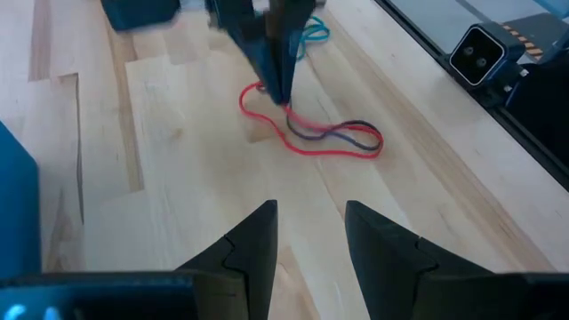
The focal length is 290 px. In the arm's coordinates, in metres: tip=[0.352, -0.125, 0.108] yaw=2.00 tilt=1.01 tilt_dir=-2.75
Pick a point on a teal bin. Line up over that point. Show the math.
Teal bin: pixel (20, 247)
Where the gripper would land: (295, 284)
Offset right in the image ~ -0.166 m
Offset up in the image ~ 0.012 m
Image right, in the arm's axes = (cos(yaw), sin(yaw)) = (cos(2.00), sin(2.00)) = (-0.416, 0.909)
Image up, in the arm's axes = (-sin(yaw), cos(yaw)) = (-0.909, -0.416)
Move = offset right * image right + offset up * image up = -0.166 * (-0.416, 0.909) + 0.012 * (-0.909, -0.416) = (0.058, -0.156) m
New position = tip + move = (0.352, -0.125) + (0.058, -0.156) = (0.410, -0.281) m
Length of the move = sqrt(0.058**2 + (-0.156)**2) = 0.166 m
Lined up to begin with (within 0.02 m)? 0.166 >= 0.02, so no
